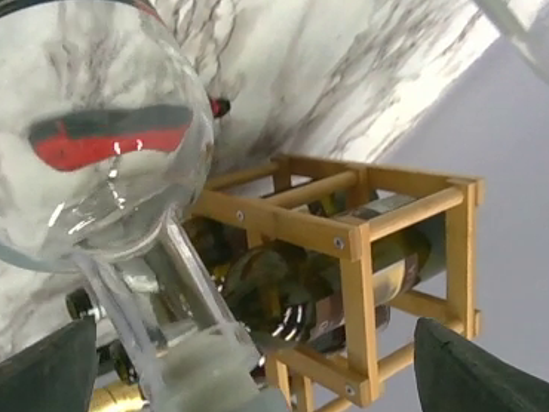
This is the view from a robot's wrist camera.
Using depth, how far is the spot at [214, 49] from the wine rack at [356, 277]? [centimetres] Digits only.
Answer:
18.0
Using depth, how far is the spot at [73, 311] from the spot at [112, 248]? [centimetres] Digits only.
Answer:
28.0
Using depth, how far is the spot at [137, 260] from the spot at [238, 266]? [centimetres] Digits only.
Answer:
22.1
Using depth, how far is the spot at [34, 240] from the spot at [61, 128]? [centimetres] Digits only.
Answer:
3.4
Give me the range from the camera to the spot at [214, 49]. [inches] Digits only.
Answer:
15.7
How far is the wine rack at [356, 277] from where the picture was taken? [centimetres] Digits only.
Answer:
35.4
